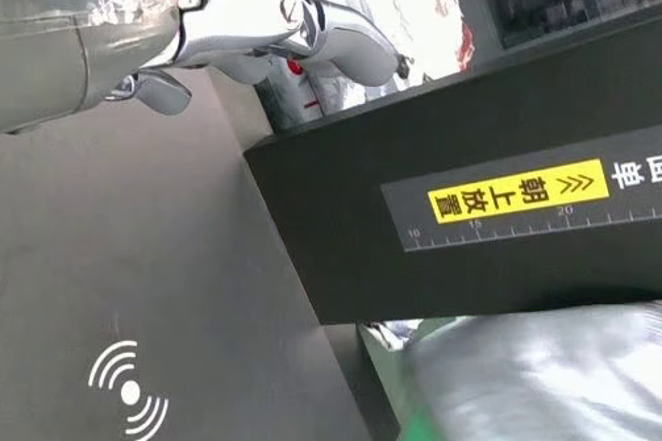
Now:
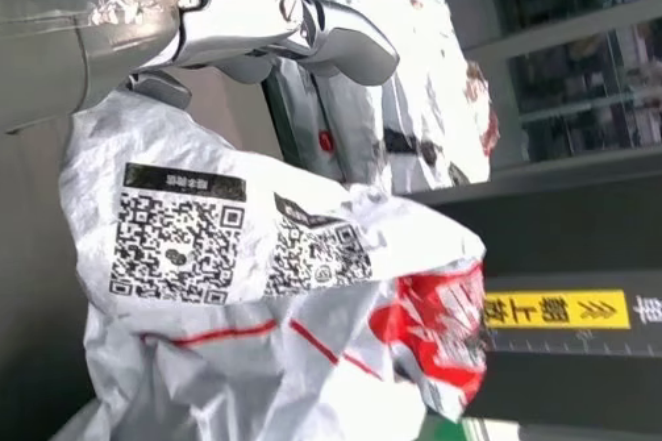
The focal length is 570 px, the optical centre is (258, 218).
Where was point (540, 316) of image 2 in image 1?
[520, 199]
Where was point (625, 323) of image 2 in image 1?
[604, 192]
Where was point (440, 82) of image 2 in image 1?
out of view
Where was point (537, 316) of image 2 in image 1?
[518, 199]
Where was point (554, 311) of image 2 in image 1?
[534, 191]
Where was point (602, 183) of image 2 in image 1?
[568, 49]
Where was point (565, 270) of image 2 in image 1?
[539, 148]
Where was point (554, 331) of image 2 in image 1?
[536, 211]
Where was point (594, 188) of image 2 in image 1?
[561, 56]
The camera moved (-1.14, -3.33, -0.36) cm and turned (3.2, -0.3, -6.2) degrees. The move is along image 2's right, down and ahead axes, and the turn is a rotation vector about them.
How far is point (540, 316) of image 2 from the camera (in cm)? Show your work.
In image 1: (520, 199)
Lens distortion: small
Without the rotation = (520, 199) rotated by (-3.2, 0.3, 6.2) degrees = (523, 259)
Shift in y = 259 - 316 = -57 px
Pixels from centre = 259 - 218 = 41 px
Depth = (focal length × move down - pixels from centre × move ahead) / shift = (570 × (-3.33) - 41 × (-0.36)) / (-57) = (-1898.1 - (-14.76)) / (-57) = -1883.34 / (-57) = 33.0 cm
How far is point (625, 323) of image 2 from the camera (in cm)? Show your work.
In image 1: (604, 192)
Lens distortion: small
Without the rotation = (604, 192) rotated by (-3.2, 0.3, 6.2) degrees = (607, 262)
Shift in y = 262 - 323 = -61 px
Pixels from centre = 262 - 218 = 44 px
Depth = (focal length × move down - pixels from centre × move ahead) / shift = (570 × (-3.33) - 44 × (-0.36)) / (-61) = (-1898.1 - (-15.84)) / (-61) = -1882.26 / (-61) = 30.9 cm
